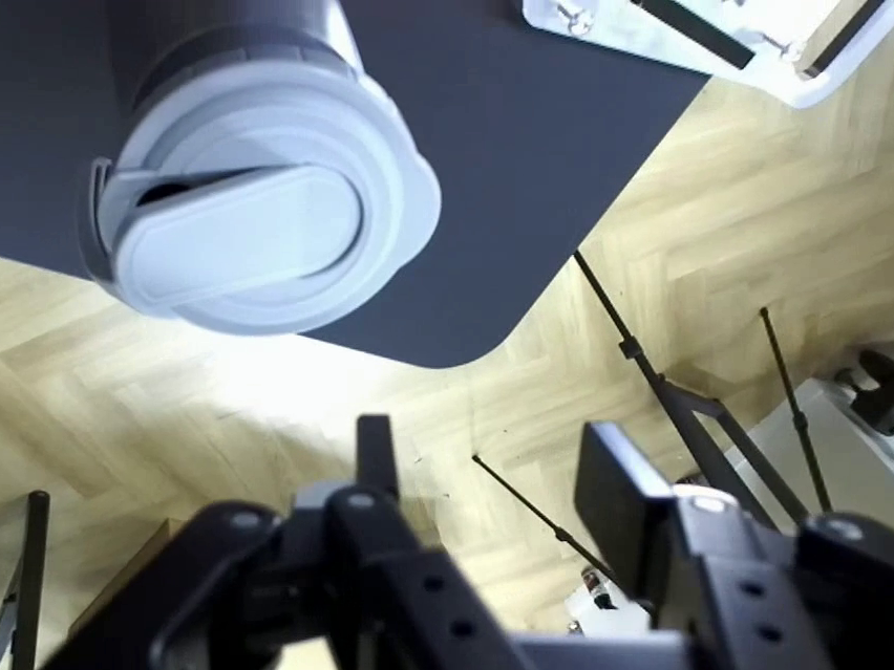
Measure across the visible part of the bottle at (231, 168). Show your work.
True size ≈ 9.3 cm
Opposite edges: (91, 168), (430, 168)
Size in the image = 430 − 91 = 339 px
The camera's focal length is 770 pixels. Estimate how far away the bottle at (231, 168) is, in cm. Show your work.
Distance from the camera = focal length × true size ÷ size in the image = 770 × 9.3 ÷ 339 = 21.1 cm
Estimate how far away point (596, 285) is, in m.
1.309
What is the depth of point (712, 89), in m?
1.336
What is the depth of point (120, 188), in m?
0.203
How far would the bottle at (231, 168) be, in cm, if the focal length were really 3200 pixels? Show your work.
Distance from the camera = focal length × true size ÷ size in the image = 3200 × 9.3 ÷ 339 = 87.8 cm
